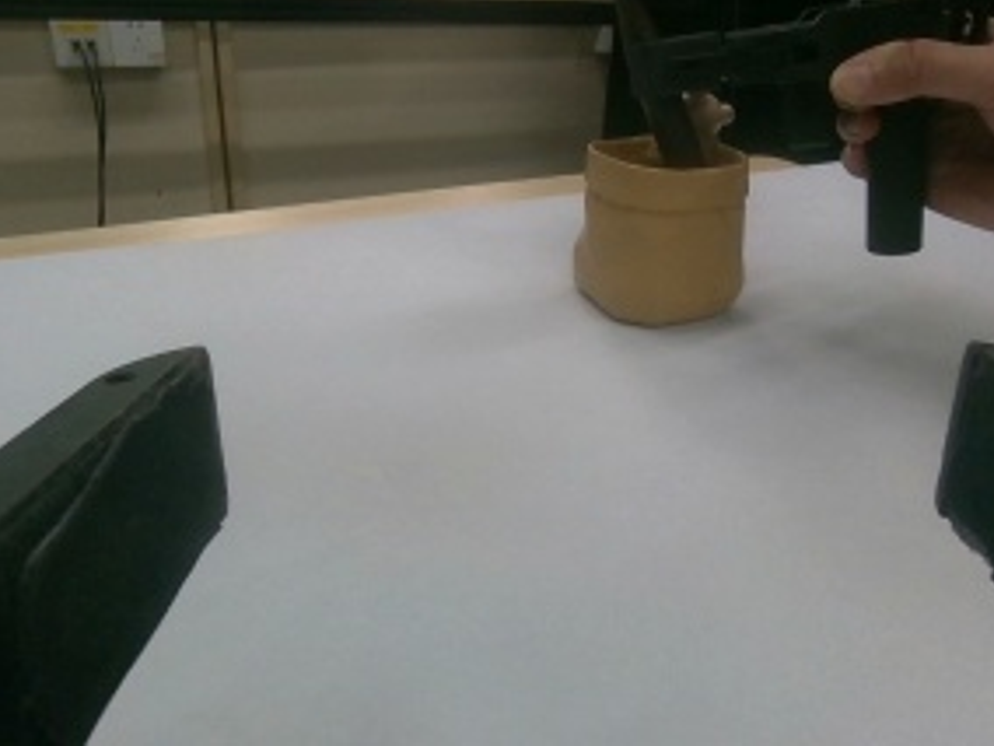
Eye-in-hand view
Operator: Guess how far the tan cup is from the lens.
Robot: around 0.348 m
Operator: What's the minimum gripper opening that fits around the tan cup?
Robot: around 0.074 m
